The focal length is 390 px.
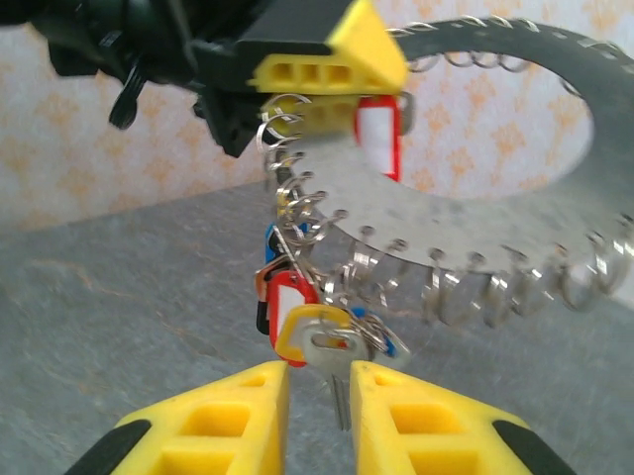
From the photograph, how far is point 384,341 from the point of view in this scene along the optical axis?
0.135m

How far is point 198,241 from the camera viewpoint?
591 mm

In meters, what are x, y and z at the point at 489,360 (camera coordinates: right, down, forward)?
(0.184, 0.138, 0.419)

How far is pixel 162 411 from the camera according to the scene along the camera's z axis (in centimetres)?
6.8

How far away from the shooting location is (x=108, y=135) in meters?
0.665

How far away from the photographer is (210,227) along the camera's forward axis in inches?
24.90

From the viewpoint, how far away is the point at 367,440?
0.223ft

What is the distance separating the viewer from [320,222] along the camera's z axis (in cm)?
13.5

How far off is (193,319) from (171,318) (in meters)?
0.025

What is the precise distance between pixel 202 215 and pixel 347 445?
1.500 feet

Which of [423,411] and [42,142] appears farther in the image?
[42,142]

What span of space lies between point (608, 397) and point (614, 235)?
0.383 m

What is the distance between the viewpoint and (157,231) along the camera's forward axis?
60.9 centimetres

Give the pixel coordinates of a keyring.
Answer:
(446, 223)

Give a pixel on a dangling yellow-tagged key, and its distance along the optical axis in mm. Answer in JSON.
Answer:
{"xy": [332, 351], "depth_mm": 133}

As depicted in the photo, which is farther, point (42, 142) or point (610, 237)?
point (42, 142)

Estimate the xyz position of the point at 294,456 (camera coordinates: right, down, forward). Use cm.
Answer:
(-2.2, 18.3, 31.7)

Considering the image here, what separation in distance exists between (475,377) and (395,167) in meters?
0.314

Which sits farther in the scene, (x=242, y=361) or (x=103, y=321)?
(x=103, y=321)
